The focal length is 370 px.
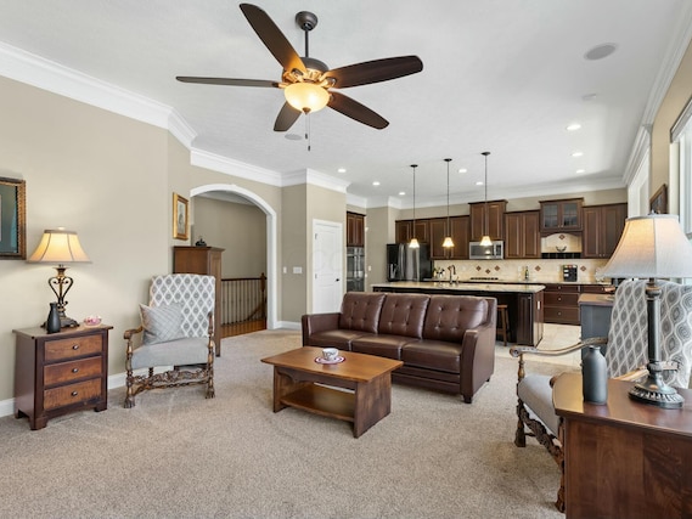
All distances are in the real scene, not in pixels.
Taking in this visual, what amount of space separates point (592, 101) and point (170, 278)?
191 inches

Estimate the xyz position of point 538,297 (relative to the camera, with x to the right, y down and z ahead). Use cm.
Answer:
(292, 57, 547)

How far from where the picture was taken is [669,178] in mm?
3085

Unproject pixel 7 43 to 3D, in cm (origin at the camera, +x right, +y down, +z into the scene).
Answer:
(-262, -168, 300)

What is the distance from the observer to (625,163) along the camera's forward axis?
6.02 meters

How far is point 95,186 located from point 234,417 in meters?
2.56

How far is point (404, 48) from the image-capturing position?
2884 millimetres

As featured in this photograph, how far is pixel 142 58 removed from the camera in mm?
3163

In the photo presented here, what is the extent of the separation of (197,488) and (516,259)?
7.79 metres

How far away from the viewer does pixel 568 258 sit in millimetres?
7573

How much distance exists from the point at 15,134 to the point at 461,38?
3680 millimetres

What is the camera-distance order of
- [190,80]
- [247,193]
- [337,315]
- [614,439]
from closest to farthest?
[614,439] < [190,80] < [337,315] < [247,193]

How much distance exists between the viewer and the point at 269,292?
699cm

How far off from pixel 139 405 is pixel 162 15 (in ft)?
10.1

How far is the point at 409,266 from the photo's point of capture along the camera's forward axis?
898 centimetres

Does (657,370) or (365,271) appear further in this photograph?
(365,271)

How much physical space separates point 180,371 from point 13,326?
4.42 feet

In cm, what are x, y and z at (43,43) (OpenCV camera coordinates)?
(-235, -169, 299)

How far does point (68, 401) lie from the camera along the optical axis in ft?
9.89

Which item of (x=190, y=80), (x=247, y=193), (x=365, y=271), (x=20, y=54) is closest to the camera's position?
(x=190, y=80)

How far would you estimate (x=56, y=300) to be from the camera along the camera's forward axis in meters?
3.42

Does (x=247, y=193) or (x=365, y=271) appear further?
(x=365, y=271)

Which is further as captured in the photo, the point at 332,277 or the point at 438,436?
the point at 332,277
